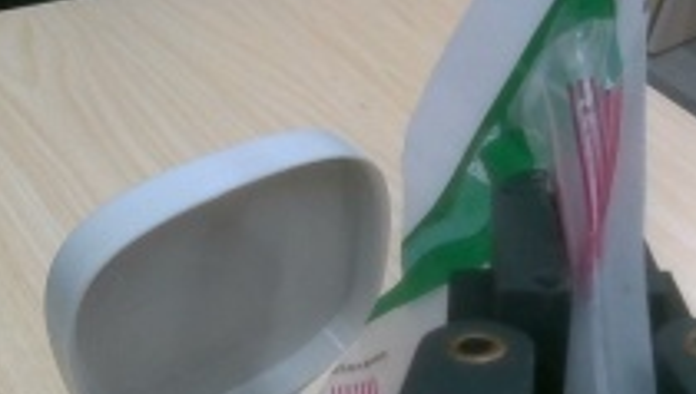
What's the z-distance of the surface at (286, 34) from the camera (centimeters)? 50.1
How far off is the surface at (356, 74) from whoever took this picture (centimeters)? 47.6
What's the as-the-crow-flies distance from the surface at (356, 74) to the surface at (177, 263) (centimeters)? 34.7
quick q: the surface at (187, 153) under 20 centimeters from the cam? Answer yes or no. No.
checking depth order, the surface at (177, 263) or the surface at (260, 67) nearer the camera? surface at (177, 263)
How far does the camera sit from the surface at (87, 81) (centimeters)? 44.7
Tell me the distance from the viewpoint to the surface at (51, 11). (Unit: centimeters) 49.3
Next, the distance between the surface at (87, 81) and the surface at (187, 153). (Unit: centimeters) 8.5
